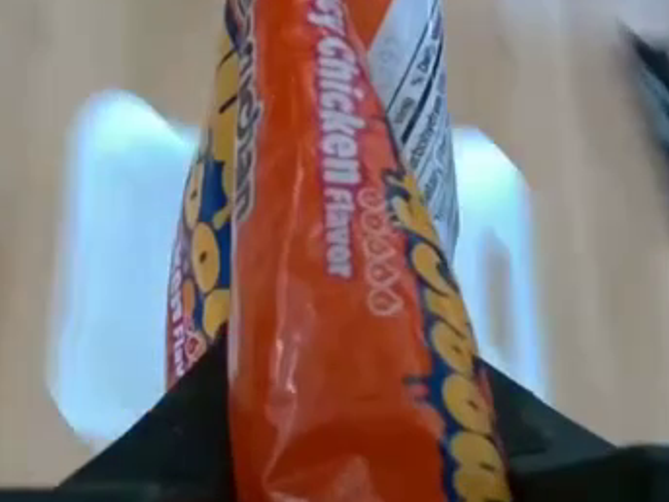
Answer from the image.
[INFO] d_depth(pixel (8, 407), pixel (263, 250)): 8.0 inches.
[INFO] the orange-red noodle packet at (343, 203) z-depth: 3.0 inches.
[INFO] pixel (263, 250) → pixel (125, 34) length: 12.7 inches.
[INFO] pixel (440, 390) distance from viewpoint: 2.6 inches.
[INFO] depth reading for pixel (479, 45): 16.6 inches.
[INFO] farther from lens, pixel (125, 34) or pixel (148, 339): Pixel (125, 34).
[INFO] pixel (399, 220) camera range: 3.0 inches.
